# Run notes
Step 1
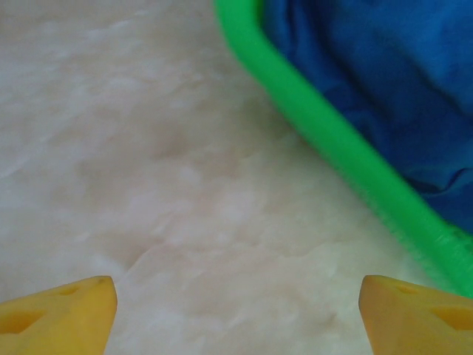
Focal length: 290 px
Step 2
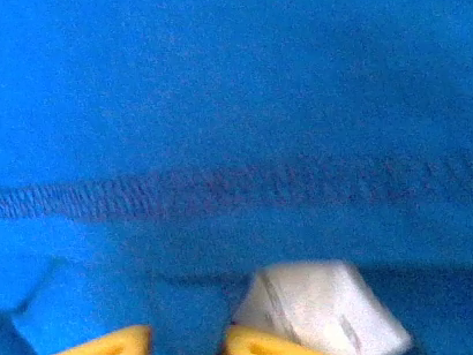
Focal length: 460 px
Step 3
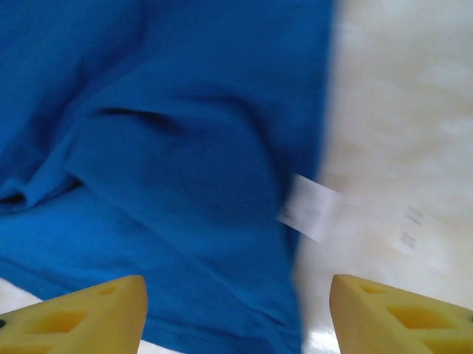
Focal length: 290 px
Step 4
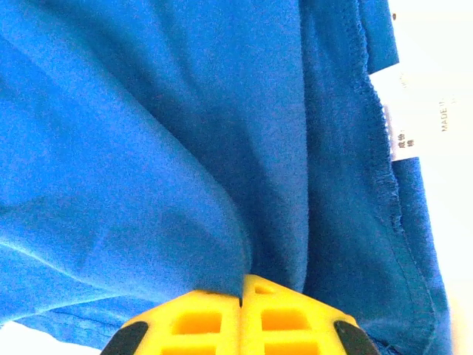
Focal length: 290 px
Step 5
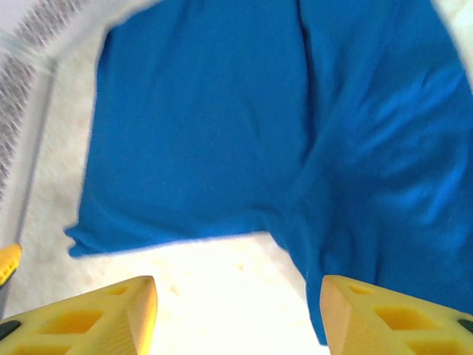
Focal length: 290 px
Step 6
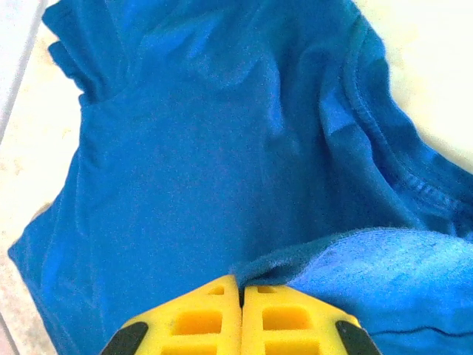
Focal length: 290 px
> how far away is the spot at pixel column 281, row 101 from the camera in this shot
~20.1 centimeters.
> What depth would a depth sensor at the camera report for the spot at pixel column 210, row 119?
~23.5 centimeters.
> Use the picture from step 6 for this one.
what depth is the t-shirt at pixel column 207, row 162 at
~24.7 centimeters.
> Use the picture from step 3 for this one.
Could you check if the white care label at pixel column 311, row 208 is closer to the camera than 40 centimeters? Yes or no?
Yes.
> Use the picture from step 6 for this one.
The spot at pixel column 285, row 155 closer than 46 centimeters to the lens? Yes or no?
Yes.
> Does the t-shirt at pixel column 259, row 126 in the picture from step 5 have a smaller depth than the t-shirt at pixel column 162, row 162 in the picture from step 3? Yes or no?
No.
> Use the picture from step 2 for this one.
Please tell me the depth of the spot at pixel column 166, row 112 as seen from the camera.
~8.7 centimeters.
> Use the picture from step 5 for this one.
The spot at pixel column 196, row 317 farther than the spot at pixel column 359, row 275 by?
~8.9 centimeters.
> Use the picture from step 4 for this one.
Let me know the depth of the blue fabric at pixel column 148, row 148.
~10.3 centimeters.
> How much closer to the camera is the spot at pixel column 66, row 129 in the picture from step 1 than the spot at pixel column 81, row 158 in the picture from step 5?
36.6 centimeters.
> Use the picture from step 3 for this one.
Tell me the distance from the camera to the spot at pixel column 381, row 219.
~16.3 centimeters.
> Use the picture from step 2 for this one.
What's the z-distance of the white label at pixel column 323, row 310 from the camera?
~8.7 centimeters.
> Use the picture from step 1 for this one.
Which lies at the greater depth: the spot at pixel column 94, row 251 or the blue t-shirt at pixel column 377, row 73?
The spot at pixel column 94, row 251.
